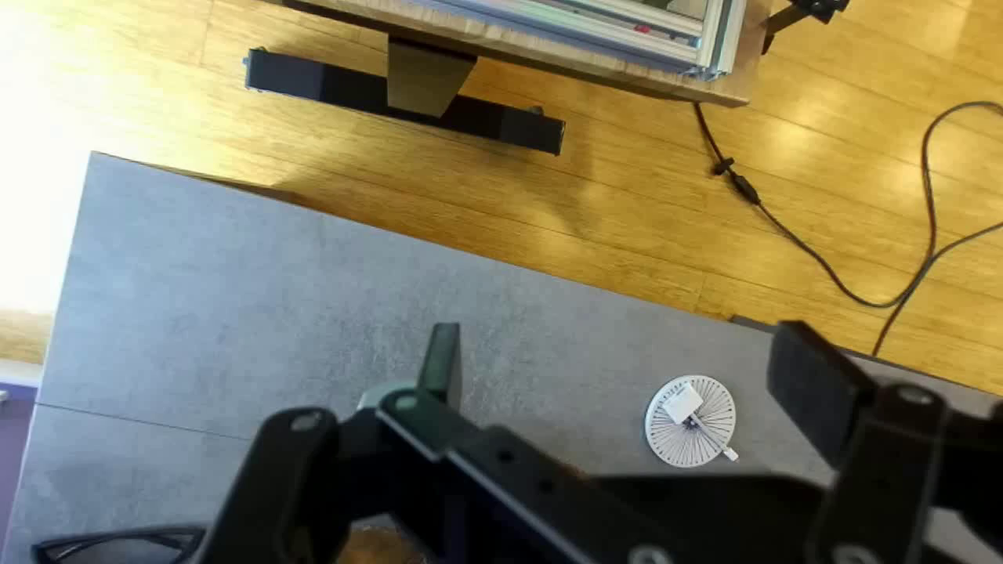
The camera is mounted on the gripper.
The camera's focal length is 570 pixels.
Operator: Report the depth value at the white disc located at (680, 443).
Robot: Depth: 0.625 metres.
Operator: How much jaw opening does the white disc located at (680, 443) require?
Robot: Looks like 0.105 metres.
